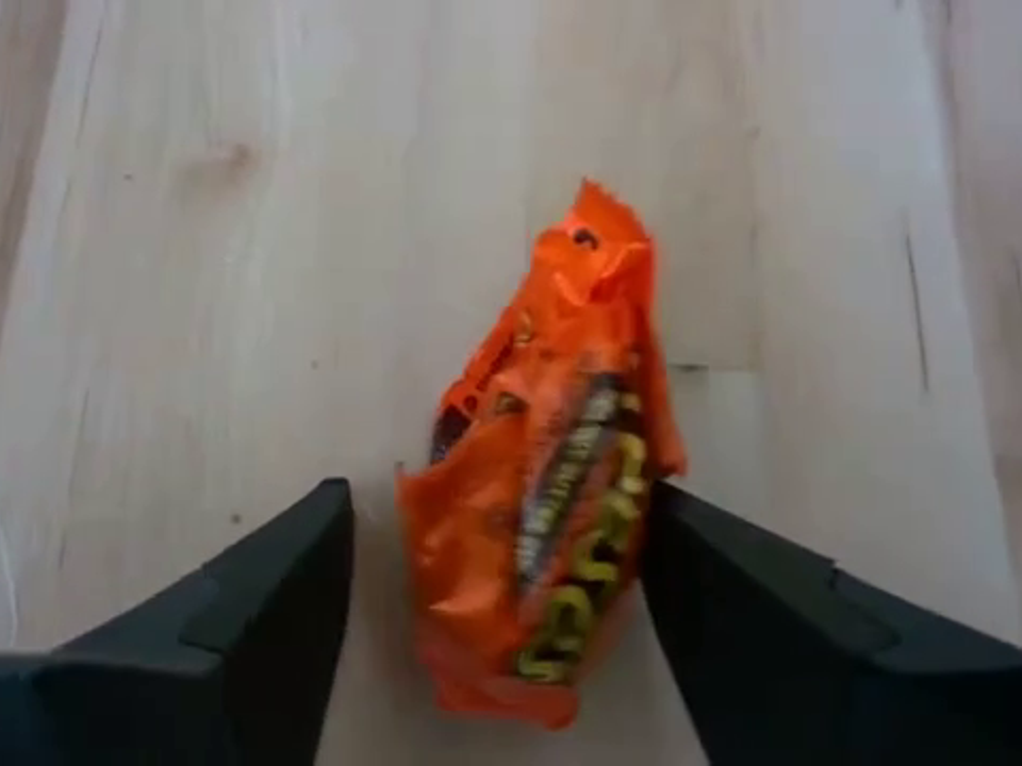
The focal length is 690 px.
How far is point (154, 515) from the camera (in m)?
0.11
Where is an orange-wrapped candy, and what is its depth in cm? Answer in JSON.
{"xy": [546, 530], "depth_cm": 8.6}
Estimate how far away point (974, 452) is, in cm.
12.7
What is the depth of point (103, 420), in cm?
10.9
